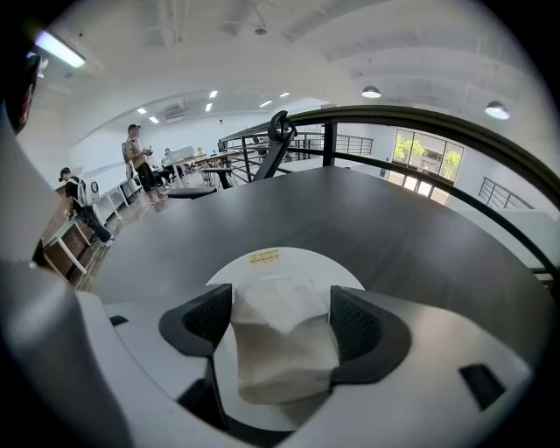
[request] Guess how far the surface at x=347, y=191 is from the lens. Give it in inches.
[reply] about 12.7 inches
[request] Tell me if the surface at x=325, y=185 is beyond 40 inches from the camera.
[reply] no
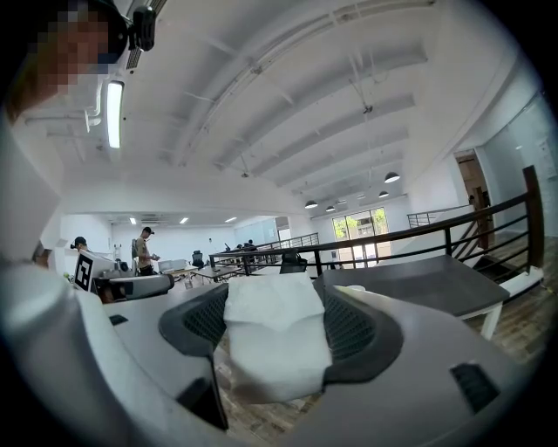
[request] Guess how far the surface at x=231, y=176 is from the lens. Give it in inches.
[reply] about 172.6 inches
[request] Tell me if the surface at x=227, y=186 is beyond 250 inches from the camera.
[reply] no
